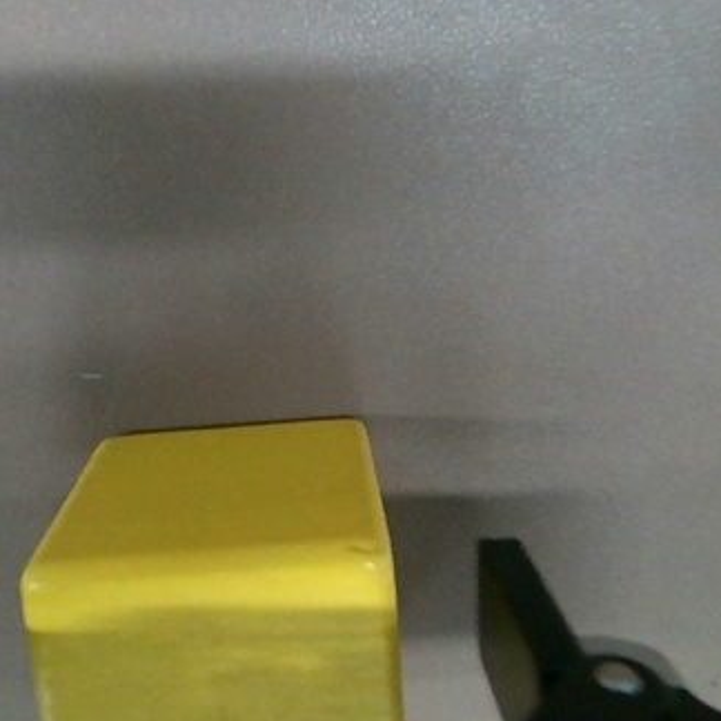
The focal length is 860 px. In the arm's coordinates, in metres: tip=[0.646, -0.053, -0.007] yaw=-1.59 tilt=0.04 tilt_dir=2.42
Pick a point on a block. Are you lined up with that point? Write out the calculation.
Block: at (221, 599)
Going straight down, the gripper lands at: (231, 559)
Error right in the picture ≈ 0.003 m
Error up in the picture ≈ 0.020 m, ignoring height (the point only appears below the landing spot because of the viewpoint)
Picture right, in the arm's axes = (cos(yaw), sin(yaw)) = (cos(-1.59), sin(-1.59)) = (-0.019, -1.000)
Picture up, in the arm's axes = (-sin(yaw), cos(yaw)) = (1.000, -0.019)
Move = error right * picture right + error up * picture up = 0.003 * (-0.019, -1.000) + 0.020 * (1.000, -0.019) = (0.020, -0.003) m
Target = tip + move = (0.646, -0.053) + (0.020, -0.003) = (0.666, -0.056) m
Distance to move = sqrt(0.020^2 + (-0.003)^2) = 0.02022 m
Lined up (within 0.02 m)? 0.02022 >= 0.02, so no
